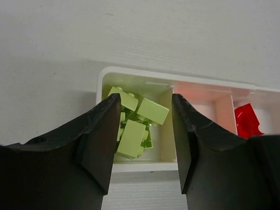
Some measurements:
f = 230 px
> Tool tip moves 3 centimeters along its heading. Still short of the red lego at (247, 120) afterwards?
Yes.
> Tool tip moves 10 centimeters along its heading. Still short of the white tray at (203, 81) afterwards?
No.
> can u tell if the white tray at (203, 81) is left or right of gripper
Right.
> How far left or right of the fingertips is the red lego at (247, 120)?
0.134 meters right.
